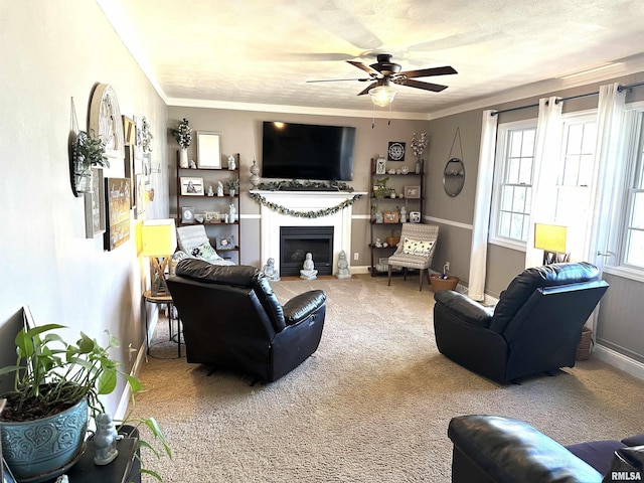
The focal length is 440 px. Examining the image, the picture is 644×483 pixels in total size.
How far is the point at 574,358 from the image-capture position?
3.54 m

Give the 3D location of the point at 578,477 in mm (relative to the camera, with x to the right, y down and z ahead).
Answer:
(744, 685, 1272)

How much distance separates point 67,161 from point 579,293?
3.25m

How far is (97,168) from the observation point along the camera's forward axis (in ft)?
7.27

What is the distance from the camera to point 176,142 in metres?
6.14

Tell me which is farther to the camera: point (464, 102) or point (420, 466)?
point (464, 102)

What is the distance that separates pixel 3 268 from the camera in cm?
123

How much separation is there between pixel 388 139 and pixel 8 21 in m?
6.08

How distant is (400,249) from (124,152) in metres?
4.48

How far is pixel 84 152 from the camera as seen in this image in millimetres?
1842

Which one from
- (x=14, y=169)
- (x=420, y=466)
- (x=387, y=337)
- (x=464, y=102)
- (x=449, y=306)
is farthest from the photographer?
(x=464, y=102)

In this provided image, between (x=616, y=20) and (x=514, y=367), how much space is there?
241 cm

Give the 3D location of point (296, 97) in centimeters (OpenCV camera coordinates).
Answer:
(-33, -188, 571)

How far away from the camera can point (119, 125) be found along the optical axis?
8.99ft

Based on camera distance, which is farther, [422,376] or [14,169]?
[422,376]

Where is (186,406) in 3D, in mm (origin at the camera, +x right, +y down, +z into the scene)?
(-918, 1116, 2973)

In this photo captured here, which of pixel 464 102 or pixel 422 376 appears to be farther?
pixel 464 102

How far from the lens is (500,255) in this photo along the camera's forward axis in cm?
543

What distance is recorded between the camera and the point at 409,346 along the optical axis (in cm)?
412

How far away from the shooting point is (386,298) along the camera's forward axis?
5.76 metres

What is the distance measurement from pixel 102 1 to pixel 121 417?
8.16ft

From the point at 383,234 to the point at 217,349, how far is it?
4.35 m

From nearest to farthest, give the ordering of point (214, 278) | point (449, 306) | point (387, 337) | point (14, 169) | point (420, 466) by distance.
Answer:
point (14, 169)
point (420, 466)
point (214, 278)
point (449, 306)
point (387, 337)
